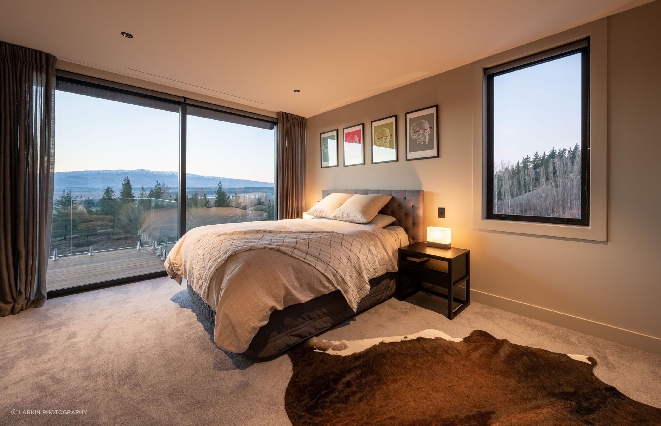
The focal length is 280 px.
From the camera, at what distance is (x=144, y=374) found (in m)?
1.69

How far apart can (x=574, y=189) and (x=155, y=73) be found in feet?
14.2

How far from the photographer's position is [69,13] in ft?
6.92

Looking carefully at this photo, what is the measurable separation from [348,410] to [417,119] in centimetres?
295

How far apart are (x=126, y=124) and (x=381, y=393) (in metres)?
3.94

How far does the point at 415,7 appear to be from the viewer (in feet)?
6.61

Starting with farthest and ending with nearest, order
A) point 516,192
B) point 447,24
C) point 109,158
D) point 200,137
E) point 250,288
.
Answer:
point 200,137, point 109,158, point 516,192, point 447,24, point 250,288

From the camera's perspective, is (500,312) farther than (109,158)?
No

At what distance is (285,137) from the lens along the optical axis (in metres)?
4.59

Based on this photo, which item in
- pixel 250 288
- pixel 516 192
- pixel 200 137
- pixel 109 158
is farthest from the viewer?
pixel 200 137

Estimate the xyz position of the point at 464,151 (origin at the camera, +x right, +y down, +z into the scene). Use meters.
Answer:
(1.39, -0.63, 2.86)

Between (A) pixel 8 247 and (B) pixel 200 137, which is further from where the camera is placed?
(B) pixel 200 137

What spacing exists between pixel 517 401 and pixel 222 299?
5.64ft

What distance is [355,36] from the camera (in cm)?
238

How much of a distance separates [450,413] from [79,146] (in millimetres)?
4193

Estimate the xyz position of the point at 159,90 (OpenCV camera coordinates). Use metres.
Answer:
(-2.14, -1.54, 3.48)

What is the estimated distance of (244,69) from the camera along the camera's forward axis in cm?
303

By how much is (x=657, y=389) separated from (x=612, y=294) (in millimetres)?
732

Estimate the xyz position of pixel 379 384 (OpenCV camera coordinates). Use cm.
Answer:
(28, 98, 158)

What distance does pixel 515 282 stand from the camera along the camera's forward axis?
2582 mm

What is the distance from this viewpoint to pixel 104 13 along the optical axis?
211 cm

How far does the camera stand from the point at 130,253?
351 cm

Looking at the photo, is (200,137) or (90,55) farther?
(200,137)
